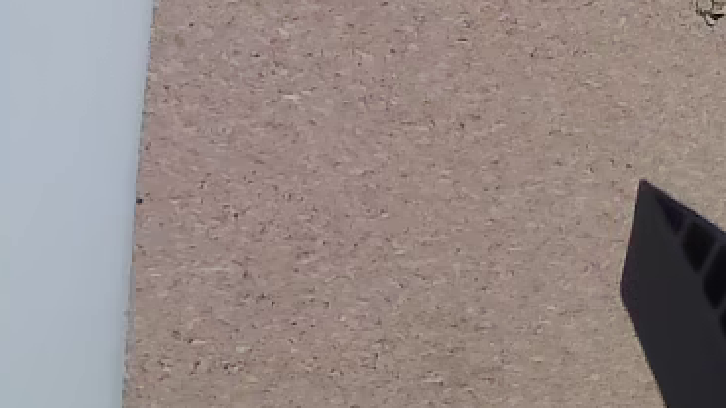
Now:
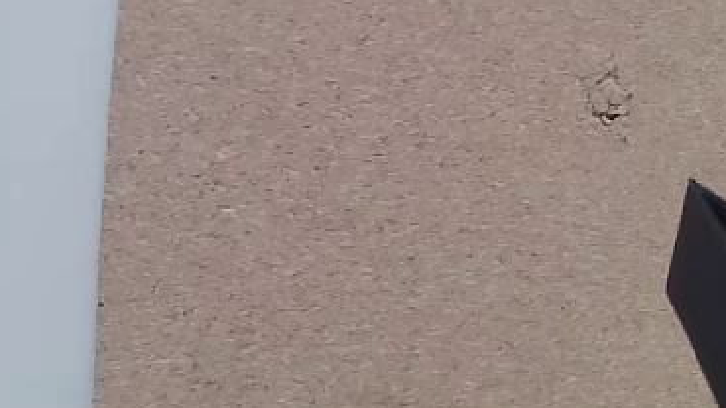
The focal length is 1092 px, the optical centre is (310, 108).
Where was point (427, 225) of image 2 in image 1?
[514, 124]
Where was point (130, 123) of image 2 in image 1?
out of view
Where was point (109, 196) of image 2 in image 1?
[151, 76]
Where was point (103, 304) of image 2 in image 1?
[142, 201]
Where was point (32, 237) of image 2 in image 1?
[59, 122]
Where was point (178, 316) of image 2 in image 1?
[226, 219]
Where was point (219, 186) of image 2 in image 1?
[280, 68]
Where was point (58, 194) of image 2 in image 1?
[90, 72]
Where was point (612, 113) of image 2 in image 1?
[717, 12]
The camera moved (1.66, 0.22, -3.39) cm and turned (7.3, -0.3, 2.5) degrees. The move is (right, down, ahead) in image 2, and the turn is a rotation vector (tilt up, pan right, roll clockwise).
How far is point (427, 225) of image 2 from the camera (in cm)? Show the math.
Match in image 1: (514, 124)
Lens distortion: small
Corrected for the turn = (514, 124) rotated by (-7.3, 0.3, -2.5) degrees = (525, 255)
Disparity in x = 525 - 427 = 98 px
Pixels from centre = 525 - 310 = 215 px
Depth = (focal length * move right - pixels from centre * move ahead) / disparity = (1092 * 1.66 - 215 * (-3.39)) / 98 = (1812.72 - (-728.85)) / 98 = 2541.57 / 98 = 25.9 cm
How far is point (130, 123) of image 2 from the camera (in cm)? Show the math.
Match in image 1: out of view, so can't triangulate
Depth: about 25.2 cm
